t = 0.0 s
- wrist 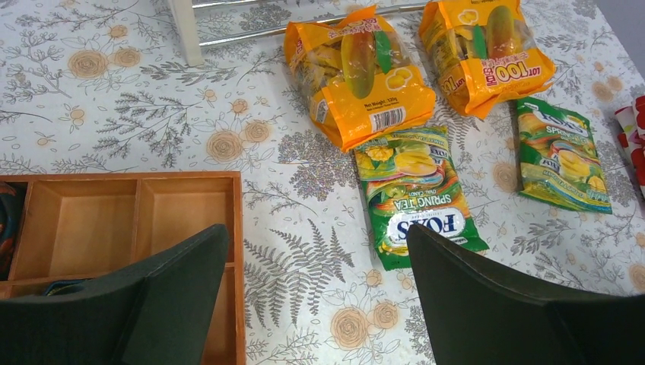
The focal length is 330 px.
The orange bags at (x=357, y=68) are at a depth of 0.362 m.
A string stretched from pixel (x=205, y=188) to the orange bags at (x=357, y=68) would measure 0.208 m.
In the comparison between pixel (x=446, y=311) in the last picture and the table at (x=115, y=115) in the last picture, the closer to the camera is pixel (x=446, y=311) in the last picture.
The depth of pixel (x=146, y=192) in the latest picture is 0.305 m.
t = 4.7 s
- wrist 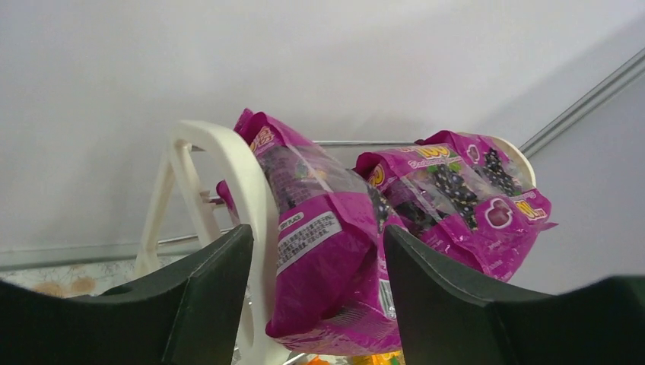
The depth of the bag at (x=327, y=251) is 0.151 m.
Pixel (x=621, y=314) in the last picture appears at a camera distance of 0.036 m.
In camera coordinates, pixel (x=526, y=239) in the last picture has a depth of 0.303 m.
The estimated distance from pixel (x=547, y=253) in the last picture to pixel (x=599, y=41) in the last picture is 0.470 m.
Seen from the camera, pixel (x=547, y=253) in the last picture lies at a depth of 0.780 m.
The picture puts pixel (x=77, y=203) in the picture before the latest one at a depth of 0.313 m.
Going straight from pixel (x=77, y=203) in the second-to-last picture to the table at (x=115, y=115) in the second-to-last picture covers 0.103 m.
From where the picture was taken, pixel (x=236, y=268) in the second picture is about 0.116 m away.
